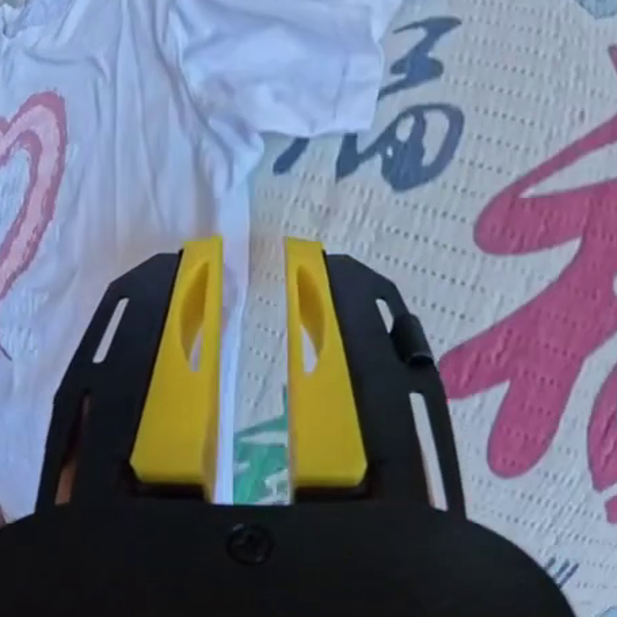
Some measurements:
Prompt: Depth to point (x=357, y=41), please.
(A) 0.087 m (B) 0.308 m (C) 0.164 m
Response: C

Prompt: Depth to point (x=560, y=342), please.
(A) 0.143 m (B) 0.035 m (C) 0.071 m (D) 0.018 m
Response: A

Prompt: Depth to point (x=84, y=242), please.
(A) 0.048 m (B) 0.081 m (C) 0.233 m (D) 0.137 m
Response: C

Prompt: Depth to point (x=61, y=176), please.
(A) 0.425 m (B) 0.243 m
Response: B

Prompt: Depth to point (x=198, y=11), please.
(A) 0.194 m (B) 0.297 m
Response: A

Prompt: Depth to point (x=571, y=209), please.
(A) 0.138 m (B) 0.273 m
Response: A

